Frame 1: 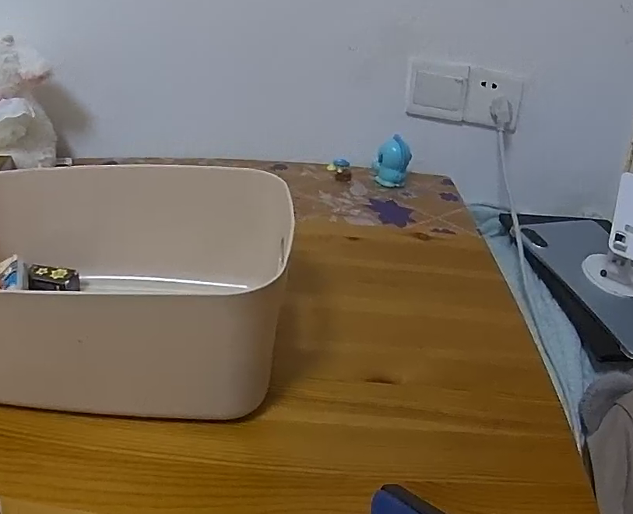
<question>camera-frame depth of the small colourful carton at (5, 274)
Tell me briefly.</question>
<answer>About 46.7 centimetres.</answer>
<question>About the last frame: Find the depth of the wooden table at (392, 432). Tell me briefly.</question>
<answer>The wooden table at (392, 432) sits about 40.4 centimetres away.</answer>
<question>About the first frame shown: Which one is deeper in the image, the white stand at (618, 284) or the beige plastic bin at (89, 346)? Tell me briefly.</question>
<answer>The white stand is farther.</answer>
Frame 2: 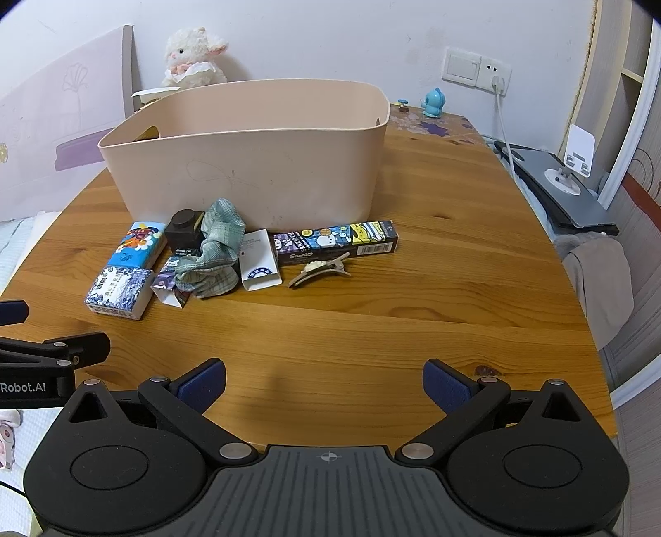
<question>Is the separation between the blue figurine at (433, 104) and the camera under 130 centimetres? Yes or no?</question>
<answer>yes</answer>
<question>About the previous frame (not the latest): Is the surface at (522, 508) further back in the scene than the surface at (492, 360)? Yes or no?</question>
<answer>no</answer>
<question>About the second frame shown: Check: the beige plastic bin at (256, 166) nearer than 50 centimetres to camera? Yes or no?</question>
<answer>yes</answer>
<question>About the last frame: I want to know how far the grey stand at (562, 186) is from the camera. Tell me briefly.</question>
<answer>The depth is 49.9 centimetres.</answer>
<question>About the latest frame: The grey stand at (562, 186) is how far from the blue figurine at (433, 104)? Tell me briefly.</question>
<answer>33.4 centimetres or so.</answer>
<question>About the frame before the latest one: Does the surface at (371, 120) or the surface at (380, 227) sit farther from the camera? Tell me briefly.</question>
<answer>My answer is the surface at (371, 120).</answer>
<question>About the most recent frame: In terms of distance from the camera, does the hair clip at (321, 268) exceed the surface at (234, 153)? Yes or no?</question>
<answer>yes</answer>
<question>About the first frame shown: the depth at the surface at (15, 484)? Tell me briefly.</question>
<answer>32.0 centimetres, roughly.</answer>
